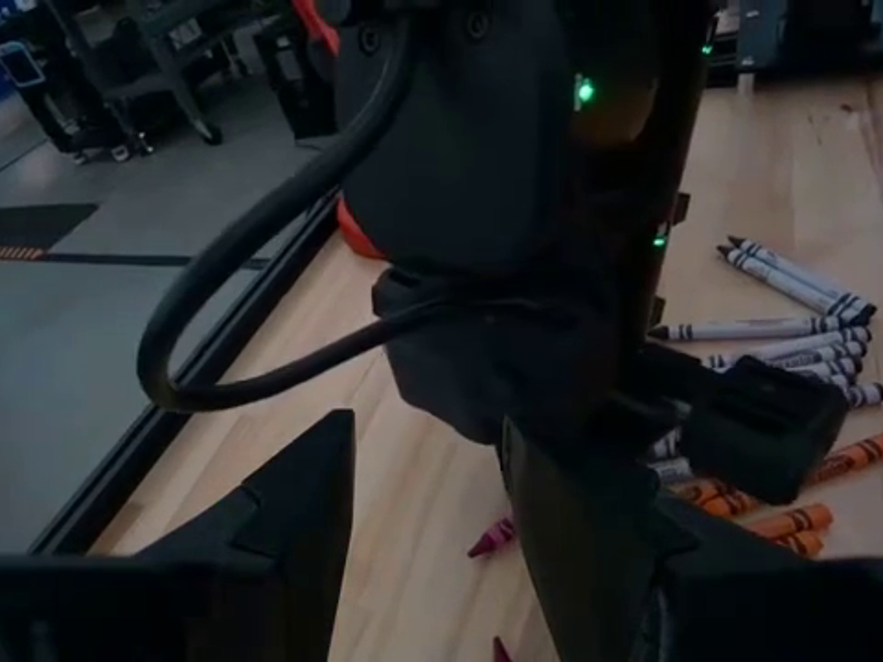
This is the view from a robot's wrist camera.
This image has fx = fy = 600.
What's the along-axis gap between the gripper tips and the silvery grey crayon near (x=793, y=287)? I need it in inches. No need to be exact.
8 in
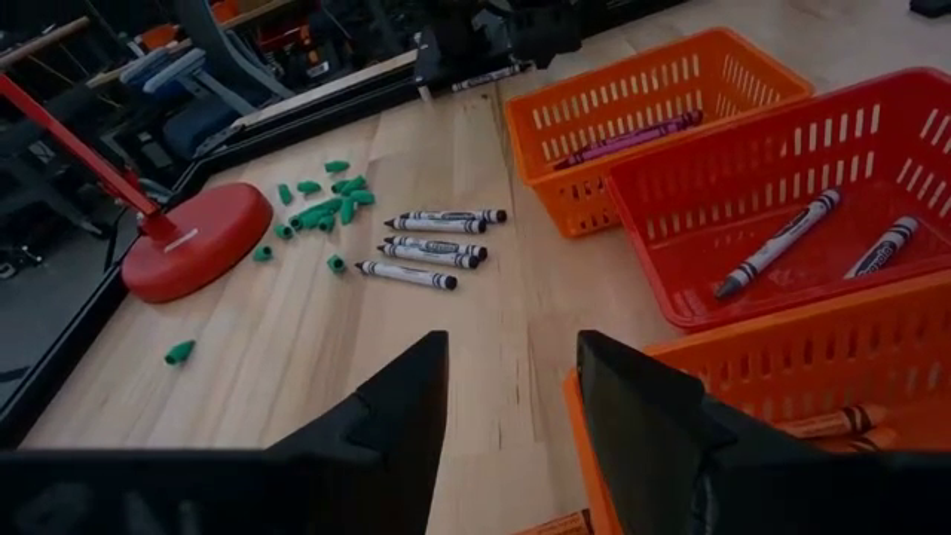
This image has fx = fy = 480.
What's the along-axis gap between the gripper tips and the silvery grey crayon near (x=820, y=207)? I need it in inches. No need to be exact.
6 in
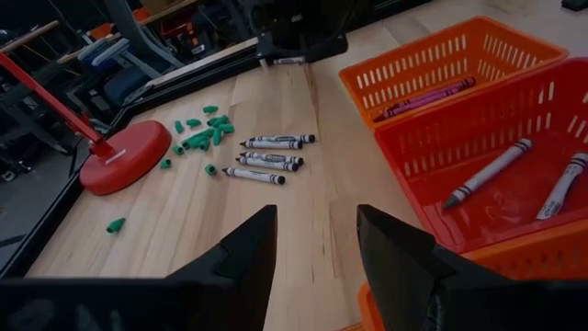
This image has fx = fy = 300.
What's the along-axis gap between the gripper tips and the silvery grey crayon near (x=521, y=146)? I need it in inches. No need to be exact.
5 in
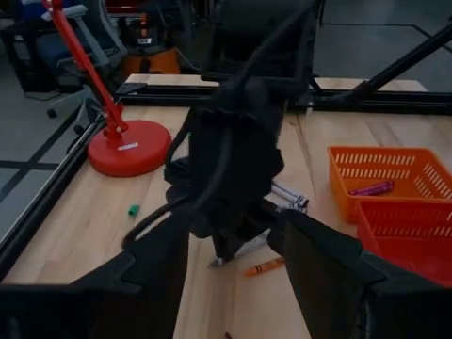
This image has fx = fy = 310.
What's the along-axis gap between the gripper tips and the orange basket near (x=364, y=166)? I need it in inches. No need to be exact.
14 in
